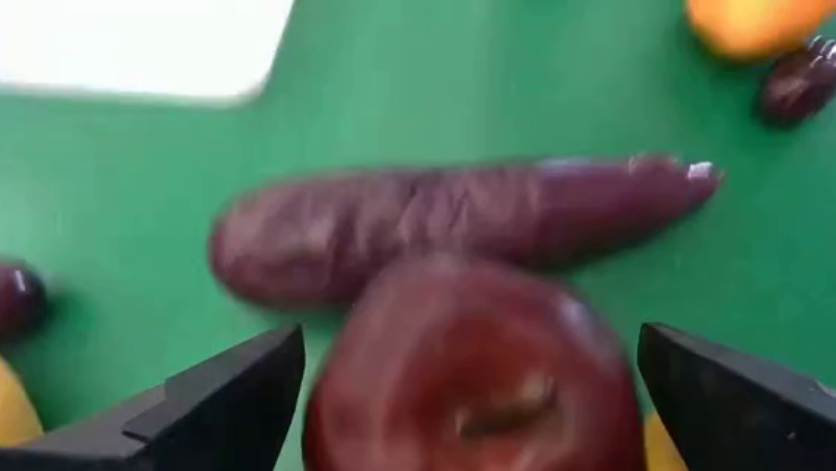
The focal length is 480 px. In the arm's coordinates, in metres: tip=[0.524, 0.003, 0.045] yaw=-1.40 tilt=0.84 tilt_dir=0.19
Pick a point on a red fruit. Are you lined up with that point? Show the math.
Red fruit: pixel (473, 396)
Going straight down, the gripper lands at: (473, 352)
Gap right in the image: about -0.002 m
Gap up in the image: about -0.016 m
Image right, in the arm's axes = (cos(yaw), sin(yaw)) = (cos(-1.40), sin(-1.40)) = (0.170, -0.985)
Image up, in the arm's axes = (-sin(yaw), cos(yaw)) = (0.985, 0.170)
Move = gap right * image right + gap up * image up = -0.002 * (0.170, -0.985) + (-0.016) * (0.985, 0.170) = (-0.016, -0.001) m
Target = tip + move = (0.524, 0.003) + (-0.016, -0.001) = (0.508, 0.002) m
Length of the move = sqrt((-0.016)^2 + (-0.001)^2) = 0.016 m
Lined up (within 0.02 m)? 0.016 < 0.02, so yes
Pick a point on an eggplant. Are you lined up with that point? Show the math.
Eggplant: pixel (455, 222)
Going straight down, the gripper lands at: (473, 352)
Gap right in the image: about -0.003 m
Gap up in the image: about 0.037 m
Image right, in the arm's axes = (cos(yaw), sin(yaw)) = (cos(-1.40), sin(-1.40)) = (0.170, -0.985)
Image up, in the arm's axes = (-sin(yaw), cos(yaw)) = (0.985, 0.170)
Move = gap right * image right + gap up * image up = -0.003 * (0.170, -0.985) + 0.037 * (0.985, 0.170) = (0.036, 0.009) m
Target = tip + move = (0.524, 0.003) + (0.036, 0.009) = (0.560, 0.012) m
Length of the move = sqrt(0.036^2 + 0.009^2) = 0.037 m
Lined up (within 0.02 m)? 0.037 >= 0.02, so no
